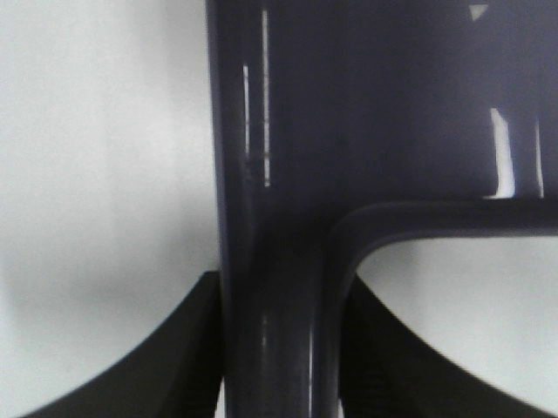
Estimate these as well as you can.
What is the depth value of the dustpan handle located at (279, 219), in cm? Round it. 12 centimeters
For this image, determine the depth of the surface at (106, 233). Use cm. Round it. 12 centimeters
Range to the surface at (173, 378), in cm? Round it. 7 centimeters
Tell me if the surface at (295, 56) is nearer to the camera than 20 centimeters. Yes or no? Yes
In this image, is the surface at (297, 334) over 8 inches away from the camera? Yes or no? No
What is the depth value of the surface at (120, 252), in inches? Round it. 5 inches
